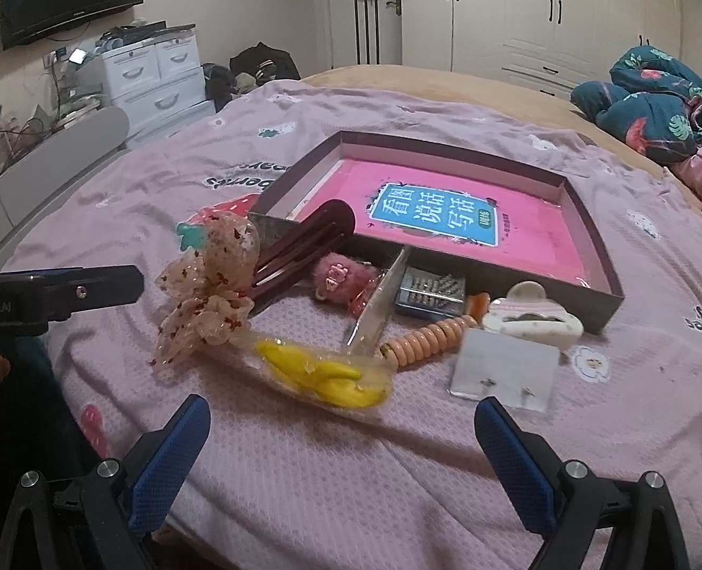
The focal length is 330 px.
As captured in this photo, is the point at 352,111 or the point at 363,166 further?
the point at 352,111

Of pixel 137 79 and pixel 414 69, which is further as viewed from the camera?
pixel 414 69

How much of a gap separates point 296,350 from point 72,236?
387 mm

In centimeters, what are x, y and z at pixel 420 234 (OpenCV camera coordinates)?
(6.2, -4.6, 28.6)

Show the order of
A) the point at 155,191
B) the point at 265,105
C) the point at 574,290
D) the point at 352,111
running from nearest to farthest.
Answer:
the point at 574,290
the point at 155,191
the point at 352,111
the point at 265,105

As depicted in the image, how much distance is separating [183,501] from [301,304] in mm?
150

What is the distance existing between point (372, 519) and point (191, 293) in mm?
167

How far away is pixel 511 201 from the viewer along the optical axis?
0.343 m

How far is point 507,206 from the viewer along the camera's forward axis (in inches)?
13.12

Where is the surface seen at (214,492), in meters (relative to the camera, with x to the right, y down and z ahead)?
(-0.070, 0.105, 0.131)

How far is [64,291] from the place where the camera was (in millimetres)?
91

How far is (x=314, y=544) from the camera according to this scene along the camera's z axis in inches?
4.53

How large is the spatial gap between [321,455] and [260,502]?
41 mm

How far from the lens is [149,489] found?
0.059 m

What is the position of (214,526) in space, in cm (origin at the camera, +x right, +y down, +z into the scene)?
(-7.0, 12.2, 12.1)

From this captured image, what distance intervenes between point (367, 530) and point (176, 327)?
16.0cm

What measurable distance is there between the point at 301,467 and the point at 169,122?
1560mm

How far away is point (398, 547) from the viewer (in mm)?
114

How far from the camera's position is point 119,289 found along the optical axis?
12.1 centimetres

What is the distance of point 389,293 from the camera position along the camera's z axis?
0.194 metres

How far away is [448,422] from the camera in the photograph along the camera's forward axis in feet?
0.521

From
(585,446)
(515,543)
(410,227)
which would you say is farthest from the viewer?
(410,227)

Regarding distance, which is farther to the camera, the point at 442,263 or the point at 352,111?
the point at 352,111
